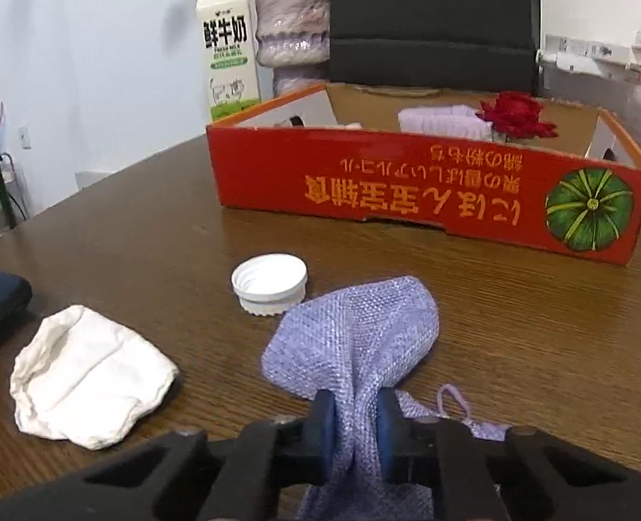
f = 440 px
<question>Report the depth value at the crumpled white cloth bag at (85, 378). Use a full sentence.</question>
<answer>From where the picture was taken, the crumpled white cloth bag at (85, 378) is about 7.4 inches away.</answer>
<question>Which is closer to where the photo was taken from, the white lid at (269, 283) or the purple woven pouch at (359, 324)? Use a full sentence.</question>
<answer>Of the white lid at (269, 283) and the purple woven pouch at (359, 324), the lower depth value goes to the purple woven pouch.</answer>
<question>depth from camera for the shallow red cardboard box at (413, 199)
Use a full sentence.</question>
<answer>Measured from the camera, the shallow red cardboard box at (413, 199) is 11.4 inches away.</answer>
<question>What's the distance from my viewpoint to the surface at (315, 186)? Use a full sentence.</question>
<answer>The surface at (315, 186) appears at a camera distance of 12.5 inches.</answer>
